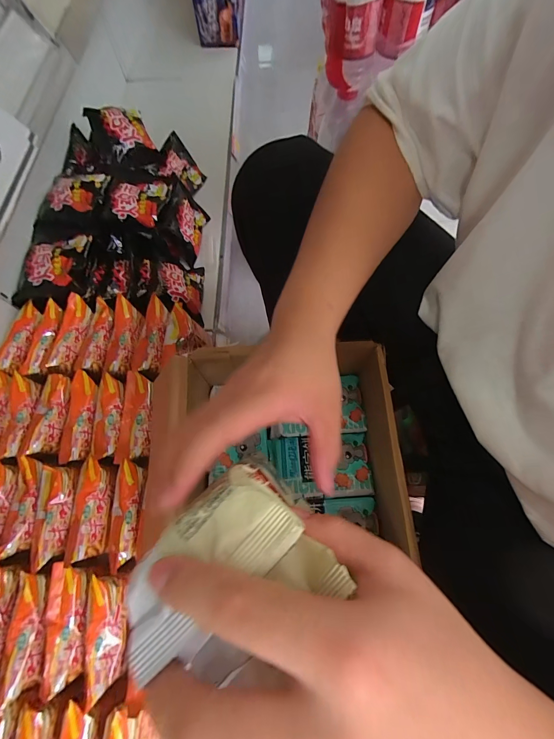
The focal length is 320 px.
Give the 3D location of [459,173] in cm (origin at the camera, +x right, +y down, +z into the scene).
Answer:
(15.5, -16.7, 26.9)

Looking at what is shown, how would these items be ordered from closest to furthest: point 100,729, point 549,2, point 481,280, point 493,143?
point 549,2 < point 493,143 < point 481,280 < point 100,729

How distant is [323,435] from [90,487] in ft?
1.31

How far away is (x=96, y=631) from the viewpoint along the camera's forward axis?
39.4 centimetres

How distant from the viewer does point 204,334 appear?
22.76 inches

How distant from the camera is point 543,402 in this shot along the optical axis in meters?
0.25

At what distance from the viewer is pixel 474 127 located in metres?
0.23

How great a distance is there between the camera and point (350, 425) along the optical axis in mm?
457

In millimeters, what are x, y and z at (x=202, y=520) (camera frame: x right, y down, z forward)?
(-36, 74, 154)

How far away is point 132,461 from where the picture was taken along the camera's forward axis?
1.546 ft

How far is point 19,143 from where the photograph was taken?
0.20 m

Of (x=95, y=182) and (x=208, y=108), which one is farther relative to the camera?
(x=208, y=108)

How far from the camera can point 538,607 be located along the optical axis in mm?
300

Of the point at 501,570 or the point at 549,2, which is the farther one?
the point at 501,570

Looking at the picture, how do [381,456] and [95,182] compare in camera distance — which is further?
[95,182]

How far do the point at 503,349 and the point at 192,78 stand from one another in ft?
4.15

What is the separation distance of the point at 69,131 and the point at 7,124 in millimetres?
729

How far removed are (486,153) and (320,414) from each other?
231 millimetres

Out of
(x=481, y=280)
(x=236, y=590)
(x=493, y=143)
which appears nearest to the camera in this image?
(x=236, y=590)

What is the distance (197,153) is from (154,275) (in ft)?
3.08

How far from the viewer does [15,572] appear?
0.43 m

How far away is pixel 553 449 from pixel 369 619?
9.03 inches

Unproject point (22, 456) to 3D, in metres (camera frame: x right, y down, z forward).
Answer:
(-0.374, 0.128, 0.465)
